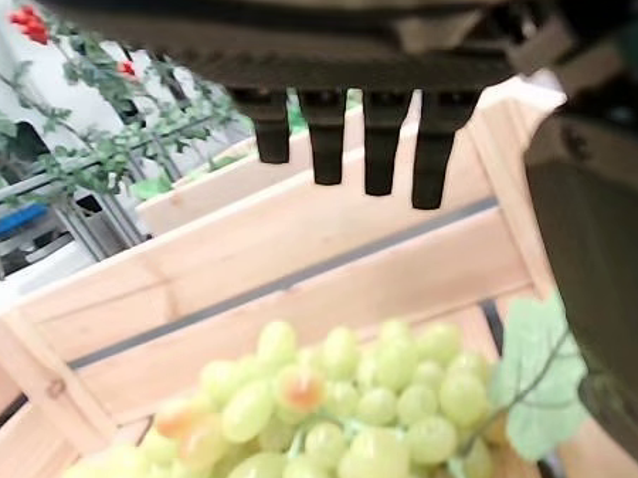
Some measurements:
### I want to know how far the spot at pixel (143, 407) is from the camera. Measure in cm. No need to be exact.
around 38 cm

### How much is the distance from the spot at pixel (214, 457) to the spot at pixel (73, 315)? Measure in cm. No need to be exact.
around 19 cm

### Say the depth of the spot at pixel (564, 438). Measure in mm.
around 163 mm

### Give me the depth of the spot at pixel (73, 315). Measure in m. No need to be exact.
around 0.35 m

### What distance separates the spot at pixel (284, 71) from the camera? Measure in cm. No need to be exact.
around 7 cm

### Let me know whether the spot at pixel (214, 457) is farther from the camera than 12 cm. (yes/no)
yes

